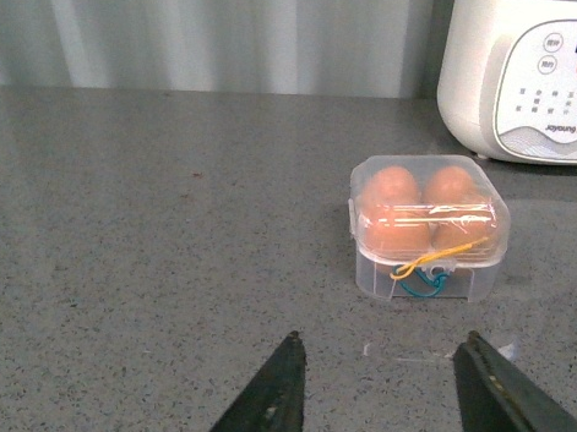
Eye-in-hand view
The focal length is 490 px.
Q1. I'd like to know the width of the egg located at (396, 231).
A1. 4 cm.

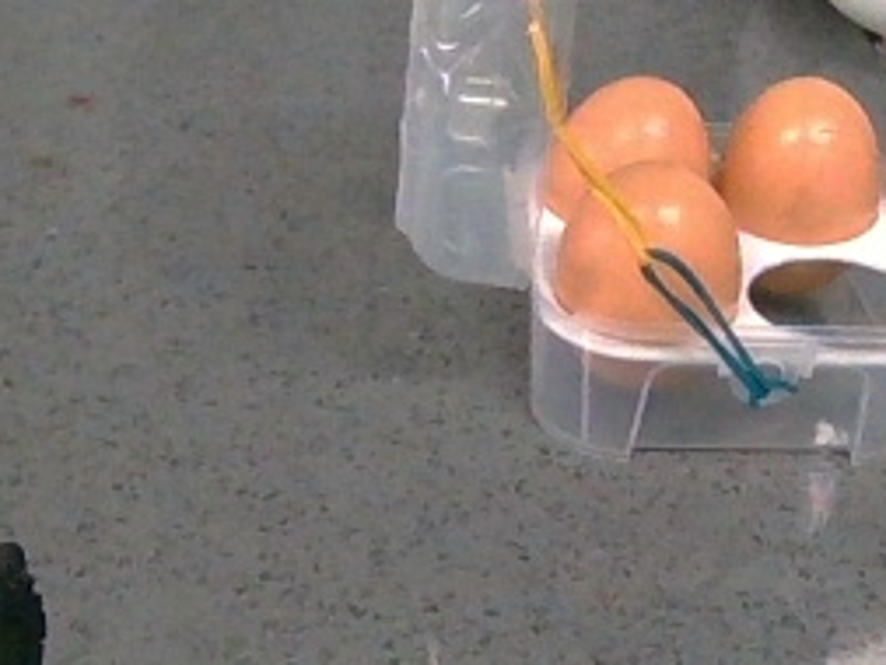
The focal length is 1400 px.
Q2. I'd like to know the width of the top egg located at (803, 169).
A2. 4 cm.

